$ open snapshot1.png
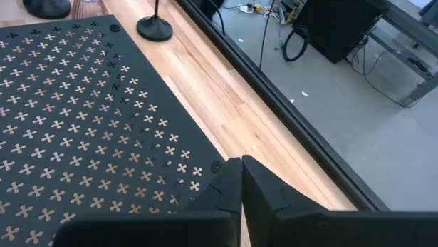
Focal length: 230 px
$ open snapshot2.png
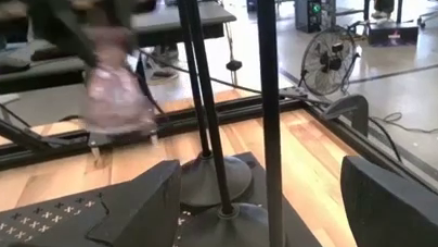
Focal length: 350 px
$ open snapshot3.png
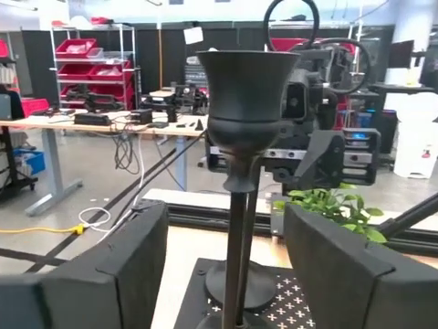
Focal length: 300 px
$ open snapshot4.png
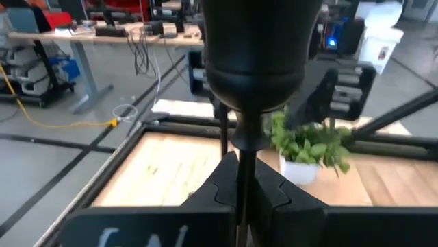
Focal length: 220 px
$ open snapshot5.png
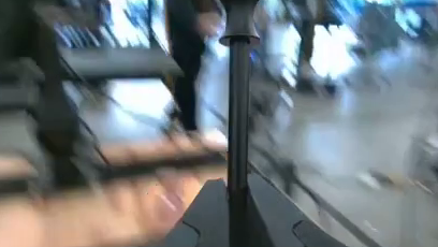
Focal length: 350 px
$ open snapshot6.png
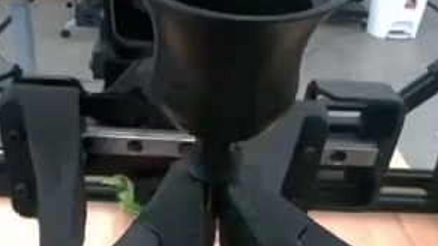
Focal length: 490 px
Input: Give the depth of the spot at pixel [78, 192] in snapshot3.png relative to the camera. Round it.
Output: Approximately 9 ft.
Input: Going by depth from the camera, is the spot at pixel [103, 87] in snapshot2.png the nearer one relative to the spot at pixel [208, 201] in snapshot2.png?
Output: Nope.
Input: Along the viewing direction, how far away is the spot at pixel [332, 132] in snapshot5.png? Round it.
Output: Approximately 12 ft.
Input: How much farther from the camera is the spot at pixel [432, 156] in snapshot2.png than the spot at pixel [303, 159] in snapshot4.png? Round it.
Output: 6 ft.
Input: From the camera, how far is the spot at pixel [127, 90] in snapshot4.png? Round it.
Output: Approximately 9 ft.
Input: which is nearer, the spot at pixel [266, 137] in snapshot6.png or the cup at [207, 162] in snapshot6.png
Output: The cup at [207, 162] in snapshot6.png.
